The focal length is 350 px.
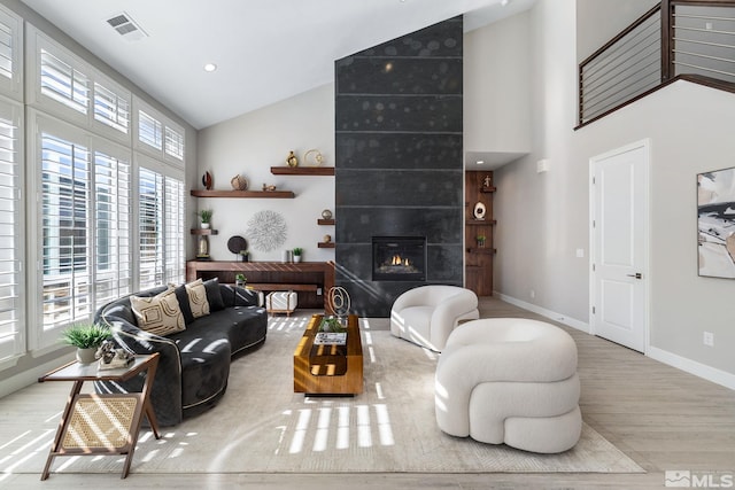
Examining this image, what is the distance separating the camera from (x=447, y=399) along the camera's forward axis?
2.23 meters

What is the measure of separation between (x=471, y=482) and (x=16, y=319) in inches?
143

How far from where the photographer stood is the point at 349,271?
5680 mm

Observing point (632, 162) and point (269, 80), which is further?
point (269, 80)

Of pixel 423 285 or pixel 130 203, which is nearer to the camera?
pixel 130 203

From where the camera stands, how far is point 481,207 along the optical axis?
7504 millimetres

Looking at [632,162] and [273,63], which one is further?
[273,63]

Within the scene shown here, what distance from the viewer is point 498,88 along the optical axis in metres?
6.05

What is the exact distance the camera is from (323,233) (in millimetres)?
6371

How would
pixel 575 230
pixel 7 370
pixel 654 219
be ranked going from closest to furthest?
pixel 7 370 < pixel 654 219 < pixel 575 230

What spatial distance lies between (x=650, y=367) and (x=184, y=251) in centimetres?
648

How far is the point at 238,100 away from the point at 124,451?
5.30m

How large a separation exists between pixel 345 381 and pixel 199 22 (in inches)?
157

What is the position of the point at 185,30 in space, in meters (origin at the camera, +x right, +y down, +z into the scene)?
(-1.99, -2.34, 3.88)

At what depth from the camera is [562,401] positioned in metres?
2.09

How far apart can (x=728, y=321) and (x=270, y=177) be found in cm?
622

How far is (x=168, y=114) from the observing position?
5.44m

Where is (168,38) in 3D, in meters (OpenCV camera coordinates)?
(-2.20, -2.28, 3.92)

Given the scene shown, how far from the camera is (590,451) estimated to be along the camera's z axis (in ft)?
7.09

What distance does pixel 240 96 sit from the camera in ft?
18.9

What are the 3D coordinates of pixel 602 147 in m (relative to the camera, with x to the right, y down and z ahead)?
(3.01, -1.25, 4.55)

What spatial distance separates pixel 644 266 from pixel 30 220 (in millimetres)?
6015

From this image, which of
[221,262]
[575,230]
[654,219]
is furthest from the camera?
[221,262]
